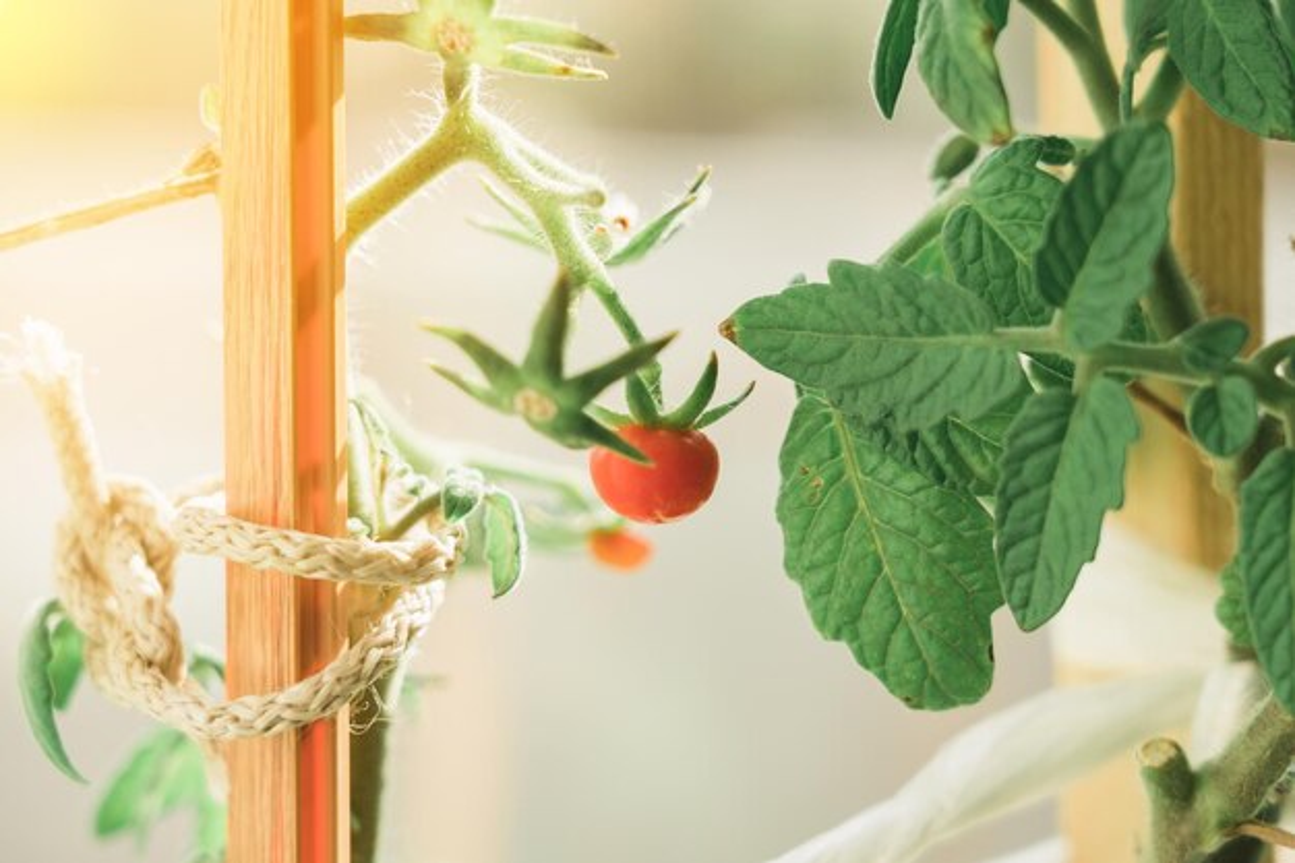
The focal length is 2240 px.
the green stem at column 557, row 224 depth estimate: 0.385 m
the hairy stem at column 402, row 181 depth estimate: 0.392 m
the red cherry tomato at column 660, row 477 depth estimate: 0.378 m
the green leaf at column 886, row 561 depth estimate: 0.392 m
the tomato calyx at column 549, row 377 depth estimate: 0.334 m
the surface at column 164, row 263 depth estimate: 0.446 m
